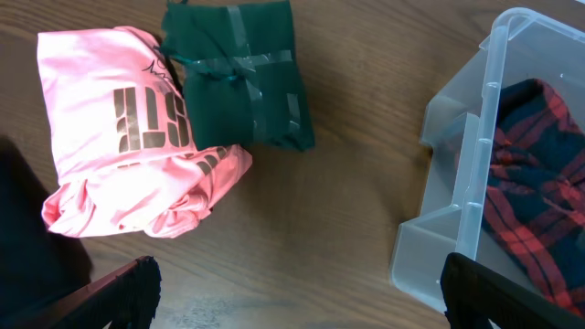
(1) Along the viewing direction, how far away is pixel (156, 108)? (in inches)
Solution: Approximately 11.1 in.
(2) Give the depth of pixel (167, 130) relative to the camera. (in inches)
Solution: Its depth is about 11.0 in.
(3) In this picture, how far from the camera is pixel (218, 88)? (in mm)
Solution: Approximately 282 mm.
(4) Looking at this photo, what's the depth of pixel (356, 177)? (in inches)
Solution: The depth is 13.3 in.
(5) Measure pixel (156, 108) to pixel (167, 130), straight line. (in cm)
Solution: About 2.4 cm apart.
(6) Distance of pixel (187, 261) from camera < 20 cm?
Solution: No.
